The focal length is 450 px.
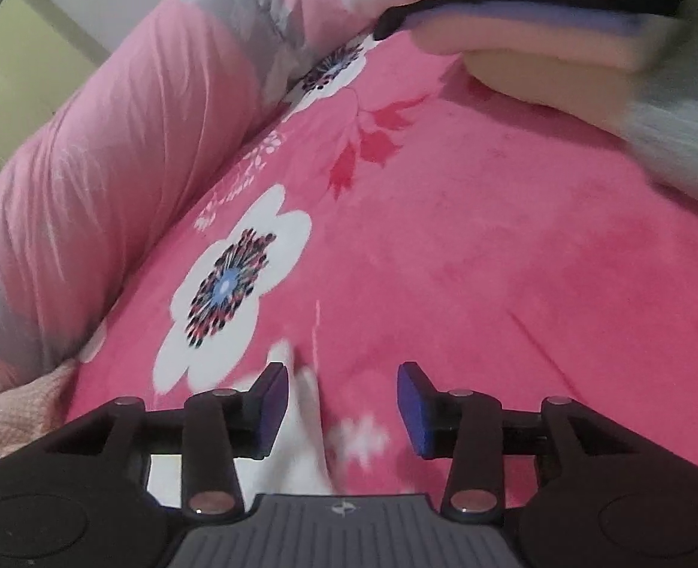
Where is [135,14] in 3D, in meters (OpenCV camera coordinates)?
(-1.111, -1.389, 1.831)

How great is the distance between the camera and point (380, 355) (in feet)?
0.827

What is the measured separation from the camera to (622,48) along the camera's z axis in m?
0.149

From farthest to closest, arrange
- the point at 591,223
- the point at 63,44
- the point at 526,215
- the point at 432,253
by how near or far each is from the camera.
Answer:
the point at 63,44
the point at 432,253
the point at 526,215
the point at 591,223

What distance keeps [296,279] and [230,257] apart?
143 mm

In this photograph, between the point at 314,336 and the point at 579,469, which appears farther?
the point at 314,336

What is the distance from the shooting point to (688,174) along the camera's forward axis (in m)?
0.143

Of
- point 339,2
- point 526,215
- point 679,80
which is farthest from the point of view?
point 339,2

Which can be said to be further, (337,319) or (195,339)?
(195,339)

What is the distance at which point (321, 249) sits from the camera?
373mm

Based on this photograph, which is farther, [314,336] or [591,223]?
[314,336]

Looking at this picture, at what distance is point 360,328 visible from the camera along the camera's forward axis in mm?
278

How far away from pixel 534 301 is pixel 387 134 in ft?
0.890

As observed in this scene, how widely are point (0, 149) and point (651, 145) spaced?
2.368 metres

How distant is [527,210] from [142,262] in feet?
2.062

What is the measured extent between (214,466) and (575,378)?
14.9 centimetres

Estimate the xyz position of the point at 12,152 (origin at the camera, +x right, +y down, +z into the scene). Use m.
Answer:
(-1.598, -0.608, 1.628)

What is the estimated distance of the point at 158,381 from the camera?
0.440 meters

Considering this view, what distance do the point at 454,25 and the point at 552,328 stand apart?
0.687 feet

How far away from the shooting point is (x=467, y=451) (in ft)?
0.248

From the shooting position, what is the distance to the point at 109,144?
0.552 m

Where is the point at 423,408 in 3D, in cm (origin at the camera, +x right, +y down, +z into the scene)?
(1.7, 2.9, 10.1)

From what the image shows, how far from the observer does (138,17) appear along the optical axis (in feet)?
6.064
